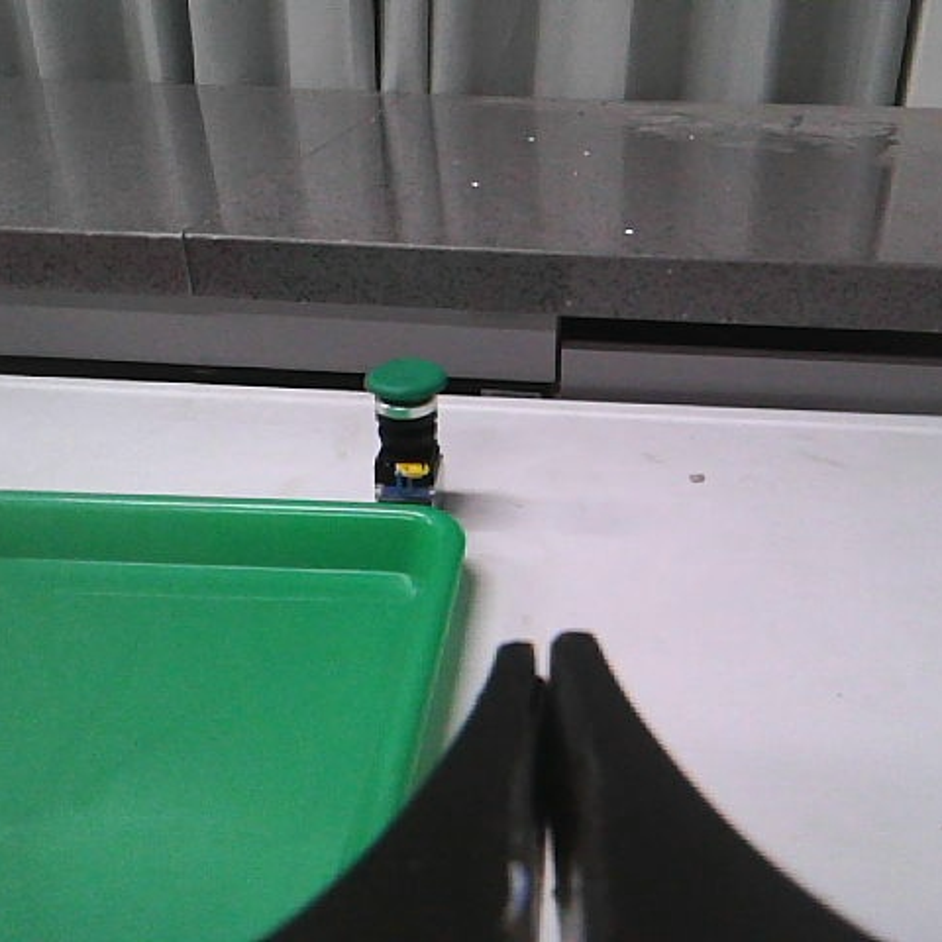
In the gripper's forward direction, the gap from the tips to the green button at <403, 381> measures 33.0 cm.
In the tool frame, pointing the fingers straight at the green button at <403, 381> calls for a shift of 6.8 cm left and 5.7 cm down.
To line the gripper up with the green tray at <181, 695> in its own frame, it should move 14.1 cm left and 14.8 cm down.
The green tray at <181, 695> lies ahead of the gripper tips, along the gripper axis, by 21.5 cm.
